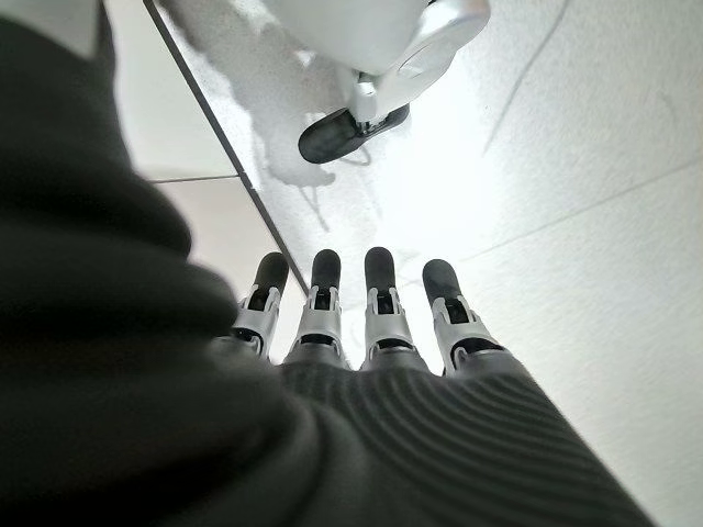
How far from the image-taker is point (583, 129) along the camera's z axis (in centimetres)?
47.4

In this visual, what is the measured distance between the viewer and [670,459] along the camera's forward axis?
0.59 m

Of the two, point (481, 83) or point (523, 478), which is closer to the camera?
point (523, 478)

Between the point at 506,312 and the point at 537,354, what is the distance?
9.7cm

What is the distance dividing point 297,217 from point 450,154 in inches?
10.44

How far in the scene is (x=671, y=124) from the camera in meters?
0.46

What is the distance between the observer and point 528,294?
551 millimetres

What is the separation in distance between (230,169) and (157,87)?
0.420 feet

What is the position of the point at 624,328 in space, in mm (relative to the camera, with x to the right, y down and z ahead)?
(501, 104, 542)

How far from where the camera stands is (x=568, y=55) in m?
0.45

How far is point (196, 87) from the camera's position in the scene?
20.05 inches

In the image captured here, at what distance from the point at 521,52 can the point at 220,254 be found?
49.9cm

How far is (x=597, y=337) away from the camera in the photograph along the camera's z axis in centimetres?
55.3

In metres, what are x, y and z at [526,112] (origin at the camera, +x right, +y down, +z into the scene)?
(0.297, -0.226, 0.480)

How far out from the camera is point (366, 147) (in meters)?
0.52

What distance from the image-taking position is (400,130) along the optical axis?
509 mm

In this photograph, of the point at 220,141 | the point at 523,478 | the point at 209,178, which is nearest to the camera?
the point at 523,478

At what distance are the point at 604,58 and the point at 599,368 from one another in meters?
0.49

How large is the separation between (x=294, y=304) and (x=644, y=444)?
694 mm

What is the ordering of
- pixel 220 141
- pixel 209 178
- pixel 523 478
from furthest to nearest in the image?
pixel 220 141 > pixel 209 178 > pixel 523 478

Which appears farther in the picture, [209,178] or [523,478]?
[209,178]

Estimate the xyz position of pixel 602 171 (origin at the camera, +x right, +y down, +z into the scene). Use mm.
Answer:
(414, -141, 485)

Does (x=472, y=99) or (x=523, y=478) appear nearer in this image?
(x=523, y=478)
